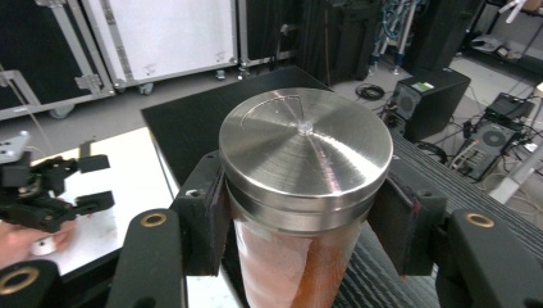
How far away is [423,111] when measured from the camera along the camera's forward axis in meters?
1.467

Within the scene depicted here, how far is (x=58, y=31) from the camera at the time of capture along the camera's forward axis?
4.578ft

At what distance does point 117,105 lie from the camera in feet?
5.876

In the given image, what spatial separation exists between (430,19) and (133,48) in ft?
6.602

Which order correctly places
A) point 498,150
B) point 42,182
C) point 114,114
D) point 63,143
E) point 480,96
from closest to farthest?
point 42,182
point 498,150
point 63,143
point 114,114
point 480,96

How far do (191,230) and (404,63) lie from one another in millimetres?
2638

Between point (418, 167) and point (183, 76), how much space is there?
209.1cm

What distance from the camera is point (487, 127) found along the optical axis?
1270mm

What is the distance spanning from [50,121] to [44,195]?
5.566ft

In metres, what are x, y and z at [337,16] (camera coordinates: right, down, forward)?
(0.402, -0.833, 1.682)

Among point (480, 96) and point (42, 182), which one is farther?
point (480, 96)

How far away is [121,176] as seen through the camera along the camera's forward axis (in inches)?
19.93

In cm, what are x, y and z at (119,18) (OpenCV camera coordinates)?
(-84.9, -75.6, 154.9)

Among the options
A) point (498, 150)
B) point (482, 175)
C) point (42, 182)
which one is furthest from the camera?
point (482, 175)

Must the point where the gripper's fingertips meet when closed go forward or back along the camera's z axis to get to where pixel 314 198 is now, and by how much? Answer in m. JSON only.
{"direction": "back", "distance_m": 0.057}

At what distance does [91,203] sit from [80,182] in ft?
0.637

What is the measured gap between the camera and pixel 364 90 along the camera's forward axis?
2.057m

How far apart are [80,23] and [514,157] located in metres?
2.469

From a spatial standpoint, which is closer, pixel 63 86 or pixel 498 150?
pixel 498 150

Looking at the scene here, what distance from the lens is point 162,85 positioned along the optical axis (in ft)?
6.519

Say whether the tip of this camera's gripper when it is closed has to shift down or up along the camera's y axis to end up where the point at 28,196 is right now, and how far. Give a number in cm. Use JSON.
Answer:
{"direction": "down", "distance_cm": 4.5}

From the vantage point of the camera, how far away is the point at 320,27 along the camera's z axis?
59.91 inches

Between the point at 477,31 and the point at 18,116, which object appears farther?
the point at 477,31

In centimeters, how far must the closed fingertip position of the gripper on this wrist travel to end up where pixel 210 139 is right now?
15.6

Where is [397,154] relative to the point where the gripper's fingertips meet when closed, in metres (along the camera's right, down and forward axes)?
(0.101, -0.006, 0.130)

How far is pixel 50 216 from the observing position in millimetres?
314

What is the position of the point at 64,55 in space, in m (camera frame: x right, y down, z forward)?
(-1.101, -0.521, 1.472)
